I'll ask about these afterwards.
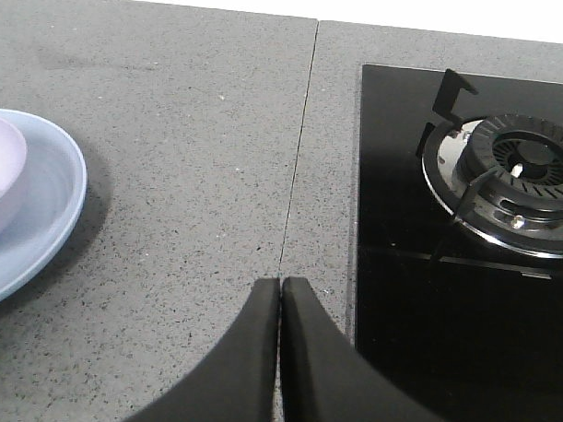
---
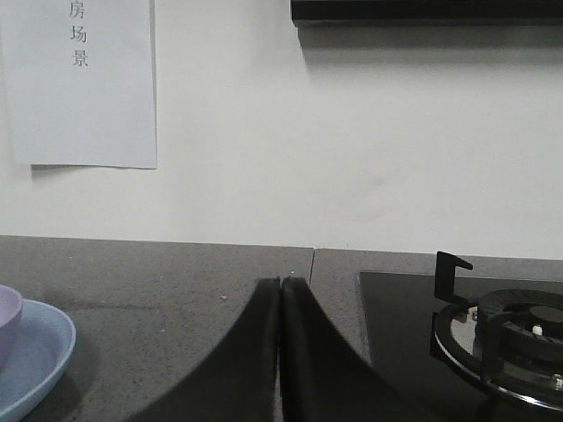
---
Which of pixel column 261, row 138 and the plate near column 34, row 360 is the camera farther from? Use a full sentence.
Given pixel column 261, row 138 and the plate near column 34, row 360, the farther one from the lens is pixel column 261, row 138.
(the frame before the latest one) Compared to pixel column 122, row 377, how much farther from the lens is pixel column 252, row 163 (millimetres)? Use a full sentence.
The depth of pixel column 252, row 163 exceeds that of pixel column 122, row 377 by 131 mm.
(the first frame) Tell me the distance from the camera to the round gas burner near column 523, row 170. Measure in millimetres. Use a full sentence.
The estimated depth of the round gas burner near column 523, row 170 from the camera is 399 mm.
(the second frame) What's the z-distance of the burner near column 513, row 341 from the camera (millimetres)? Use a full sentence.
The distance from the camera to the burner near column 513, row 341 is 358 mm.
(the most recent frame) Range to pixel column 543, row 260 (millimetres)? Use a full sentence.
The camera sees pixel column 543, row 260 at a depth of 652 mm.
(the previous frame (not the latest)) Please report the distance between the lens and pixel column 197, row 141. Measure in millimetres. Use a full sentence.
The distance from the camera to pixel column 197, row 141 comes out to 458 mm.
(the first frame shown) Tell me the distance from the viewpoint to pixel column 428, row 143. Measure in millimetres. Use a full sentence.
From the lens, pixel column 428, row 143 is about 445 mm away.
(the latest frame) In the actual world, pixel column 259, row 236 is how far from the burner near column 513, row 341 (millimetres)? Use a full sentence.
The direct distance between pixel column 259, row 236 and the burner near column 513, row 341 works out to 402 mm.
